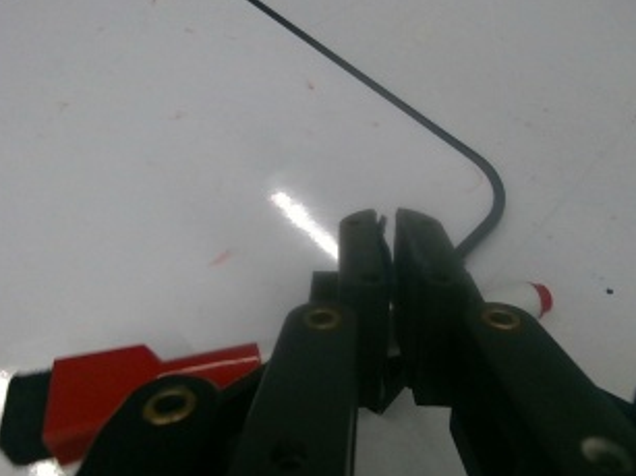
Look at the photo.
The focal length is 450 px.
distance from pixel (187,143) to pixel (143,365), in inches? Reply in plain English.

The direct distance between pixel (187,143) and pixel (143,365) works out to 3.0 in.

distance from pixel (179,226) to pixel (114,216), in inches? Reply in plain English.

The direct distance between pixel (179,226) and pixel (114,216) works out to 0.7 in.

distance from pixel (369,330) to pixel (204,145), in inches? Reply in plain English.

The direct distance between pixel (369,330) and pixel (204,145) works out to 3.7 in.

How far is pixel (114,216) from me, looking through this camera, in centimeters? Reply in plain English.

Pixel (114,216) has a depth from the camera of 13.3 cm.

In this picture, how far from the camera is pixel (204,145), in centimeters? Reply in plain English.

The camera sees pixel (204,145) at a depth of 14.7 cm.

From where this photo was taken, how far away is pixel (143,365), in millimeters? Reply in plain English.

From where the picture was taken, pixel (143,365) is about 100 mm away.

